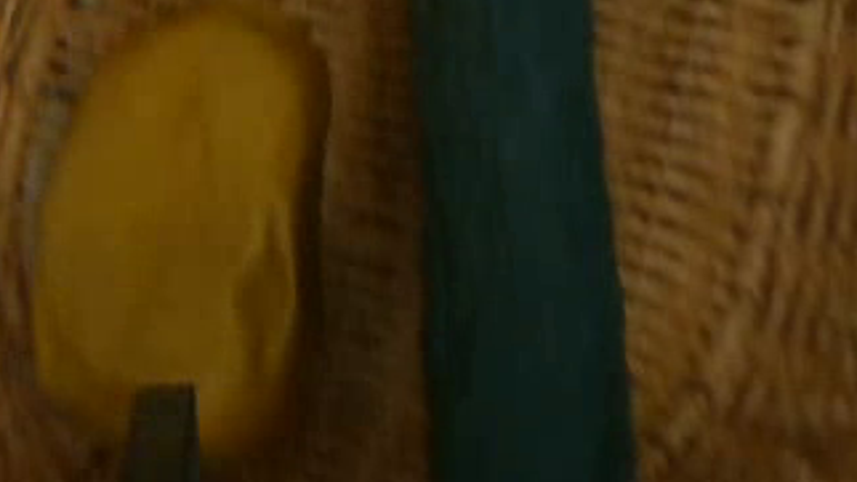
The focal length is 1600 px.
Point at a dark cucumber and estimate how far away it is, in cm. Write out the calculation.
Position in the image: (525, 286)
Opposite edges: (426, 148), (599, 139)
Apparent span = √((599 − 426)² + (148 − 139)²) = 173 px
Actual span ≈ 3.0 cm
Distance from the camera = focal length × actual span / apparent span = 1600 × 3.0 / 173 = 27.7 cm
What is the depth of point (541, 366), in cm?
25.9
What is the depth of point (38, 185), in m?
0.36
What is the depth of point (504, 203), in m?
0.27
